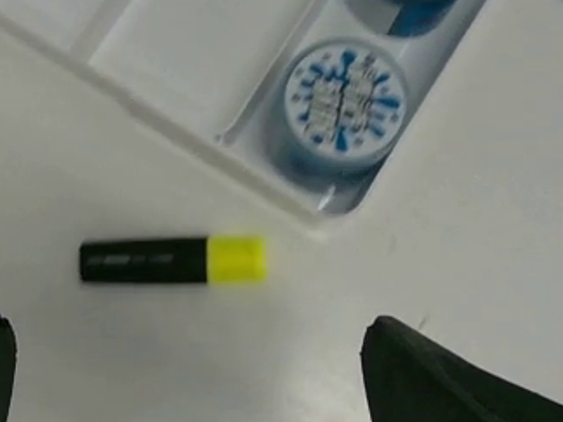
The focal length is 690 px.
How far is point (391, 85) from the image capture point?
0.341 metres

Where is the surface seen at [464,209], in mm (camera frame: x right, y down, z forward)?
(104, -1, 407)

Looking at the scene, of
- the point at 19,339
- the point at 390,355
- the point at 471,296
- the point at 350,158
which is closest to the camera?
the point at 390,355

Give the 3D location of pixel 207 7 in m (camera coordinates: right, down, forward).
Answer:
(-0.045, -0.123, 0.414)

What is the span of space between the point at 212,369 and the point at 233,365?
0.039 feet

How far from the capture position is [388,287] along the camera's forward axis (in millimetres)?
395

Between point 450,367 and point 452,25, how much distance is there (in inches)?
13.39

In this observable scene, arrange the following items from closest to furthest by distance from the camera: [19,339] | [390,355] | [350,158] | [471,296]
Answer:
1. [390,355]
2. [350,158]
3. [19,339]
4. [471,296]

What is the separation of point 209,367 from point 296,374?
0.159 feet

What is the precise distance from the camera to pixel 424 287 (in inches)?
15.61

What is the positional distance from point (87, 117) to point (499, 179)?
0.243 metres

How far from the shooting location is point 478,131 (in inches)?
16.37

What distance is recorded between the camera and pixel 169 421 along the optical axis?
0.372 meters

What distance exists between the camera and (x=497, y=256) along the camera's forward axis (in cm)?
40.3

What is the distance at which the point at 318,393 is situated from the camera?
38.1 centimetres

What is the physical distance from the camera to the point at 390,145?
33.9cm

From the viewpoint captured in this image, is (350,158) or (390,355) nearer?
(390,355)

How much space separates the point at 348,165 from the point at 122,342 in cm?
16.0

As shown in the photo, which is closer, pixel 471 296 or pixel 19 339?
pixel 19 339

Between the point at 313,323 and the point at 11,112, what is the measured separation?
21.8cm

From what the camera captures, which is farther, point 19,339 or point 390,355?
point 19,339

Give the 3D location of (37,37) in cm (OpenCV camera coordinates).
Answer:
(-14.5, -10.4, 39.5)

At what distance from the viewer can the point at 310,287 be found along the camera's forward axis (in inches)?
15.41
